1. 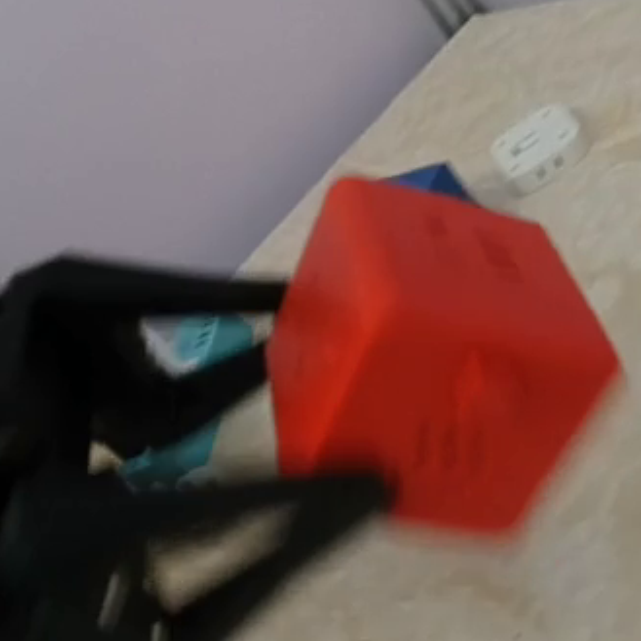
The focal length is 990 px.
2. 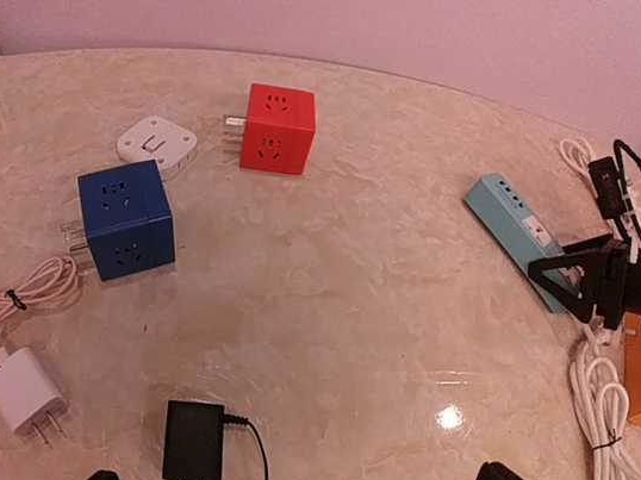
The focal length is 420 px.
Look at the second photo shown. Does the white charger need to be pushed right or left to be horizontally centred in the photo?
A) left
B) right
B)

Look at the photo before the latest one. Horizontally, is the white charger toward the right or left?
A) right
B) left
A)

